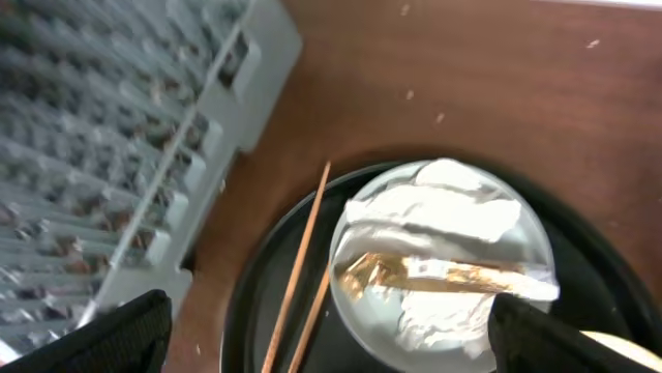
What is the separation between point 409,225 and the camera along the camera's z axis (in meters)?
0.32

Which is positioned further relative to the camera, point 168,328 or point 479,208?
point 479,208

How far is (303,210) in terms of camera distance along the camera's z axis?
0.35m

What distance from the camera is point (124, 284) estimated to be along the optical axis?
11.70 inches

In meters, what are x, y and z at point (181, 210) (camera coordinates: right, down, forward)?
(-0.146, 0.025, 0.333)

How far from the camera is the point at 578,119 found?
0.32 meters

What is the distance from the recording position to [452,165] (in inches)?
12.34

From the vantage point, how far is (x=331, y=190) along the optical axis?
0.35 m

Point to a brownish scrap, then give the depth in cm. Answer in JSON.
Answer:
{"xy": [433, 275], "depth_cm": 27.5}

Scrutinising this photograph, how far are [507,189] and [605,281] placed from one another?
104 millimetres

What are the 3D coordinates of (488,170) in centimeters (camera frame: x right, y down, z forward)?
(15.7, -1.5, 32.8)

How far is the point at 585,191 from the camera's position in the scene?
0.30 m

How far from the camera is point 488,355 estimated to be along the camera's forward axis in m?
0.27

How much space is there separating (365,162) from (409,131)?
0.188ft

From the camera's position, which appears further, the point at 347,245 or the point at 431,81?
the point at 431,81

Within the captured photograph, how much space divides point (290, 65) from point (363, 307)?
29.8 cm

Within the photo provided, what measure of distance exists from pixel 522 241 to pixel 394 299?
0.12 meters

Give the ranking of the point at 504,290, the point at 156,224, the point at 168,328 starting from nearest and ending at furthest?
1. the point at 168,328
2. the point at 504,290
3. the point at 156,224
